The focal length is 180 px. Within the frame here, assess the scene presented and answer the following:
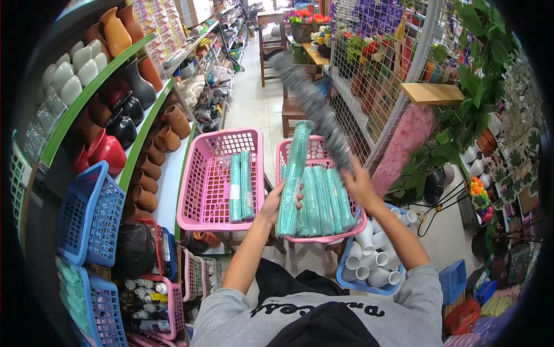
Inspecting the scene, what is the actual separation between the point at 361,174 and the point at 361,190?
36mm

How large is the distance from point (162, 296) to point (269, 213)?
63.5 cm

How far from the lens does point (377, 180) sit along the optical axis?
805 millimetres

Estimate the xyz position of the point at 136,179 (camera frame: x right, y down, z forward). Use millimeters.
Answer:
(-784, 39, 725)

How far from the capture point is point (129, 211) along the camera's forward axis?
0.686 meters

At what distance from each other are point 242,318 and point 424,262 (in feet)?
1.335

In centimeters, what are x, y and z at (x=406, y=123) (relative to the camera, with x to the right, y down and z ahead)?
(47.7, -18.4, 52.9)

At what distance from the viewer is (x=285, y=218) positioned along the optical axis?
0.400 m

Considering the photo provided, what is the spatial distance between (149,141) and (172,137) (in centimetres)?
16.1

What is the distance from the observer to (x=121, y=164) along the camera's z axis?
0.465m

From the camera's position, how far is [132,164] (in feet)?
1.670

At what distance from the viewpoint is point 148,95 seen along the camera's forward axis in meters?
0.627

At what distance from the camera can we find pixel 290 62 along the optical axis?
29.6cm

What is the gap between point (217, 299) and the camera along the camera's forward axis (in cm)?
26.8

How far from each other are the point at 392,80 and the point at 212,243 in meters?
1.424

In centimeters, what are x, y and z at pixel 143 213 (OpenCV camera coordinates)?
(-70.9, 21.6, 69.1)

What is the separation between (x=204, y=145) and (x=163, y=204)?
44.3 cm

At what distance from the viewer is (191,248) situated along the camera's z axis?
3.198ft

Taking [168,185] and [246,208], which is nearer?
[246,208]
